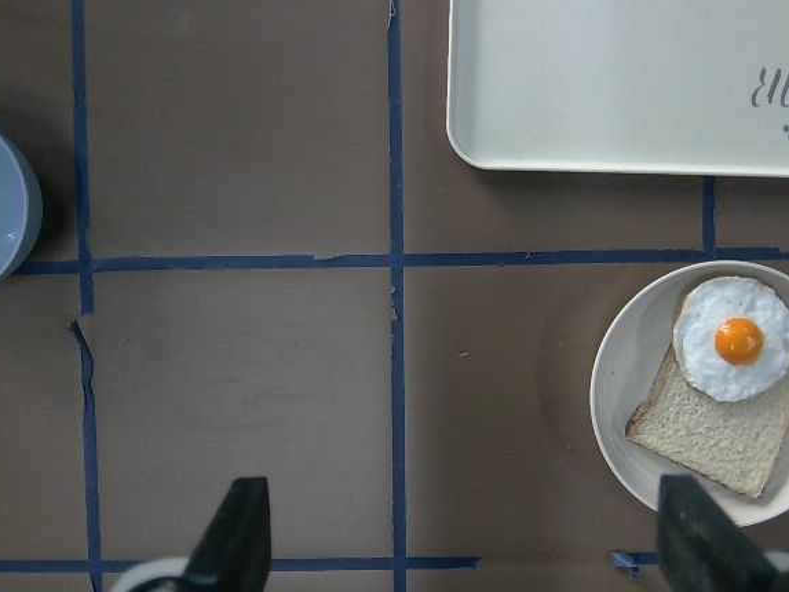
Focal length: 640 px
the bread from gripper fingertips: 399mm
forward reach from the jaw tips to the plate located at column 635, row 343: 327mm
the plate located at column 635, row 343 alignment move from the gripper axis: 162mm right / 39mm down
